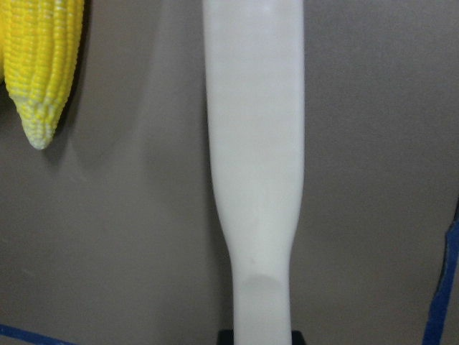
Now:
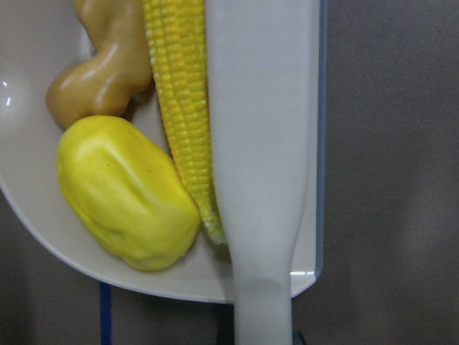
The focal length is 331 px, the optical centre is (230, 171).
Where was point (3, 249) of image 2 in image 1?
out of view
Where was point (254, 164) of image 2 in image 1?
moved
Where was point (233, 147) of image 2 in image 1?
moved
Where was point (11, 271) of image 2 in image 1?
out of view
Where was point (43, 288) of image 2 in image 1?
out of view
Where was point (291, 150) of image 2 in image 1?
moved
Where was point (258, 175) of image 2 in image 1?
moved
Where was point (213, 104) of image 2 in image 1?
moved
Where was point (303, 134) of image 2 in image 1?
moved
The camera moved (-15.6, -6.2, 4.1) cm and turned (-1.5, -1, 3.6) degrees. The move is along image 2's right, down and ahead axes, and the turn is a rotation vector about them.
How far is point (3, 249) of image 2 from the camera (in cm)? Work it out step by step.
In image 1: out of view, so can't triangulate
Estimated depth ≈ 26.3 cm
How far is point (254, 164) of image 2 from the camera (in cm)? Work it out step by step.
In image 1: it moved, so can't triangulate
Estimated depth ≈ 12.5 cm
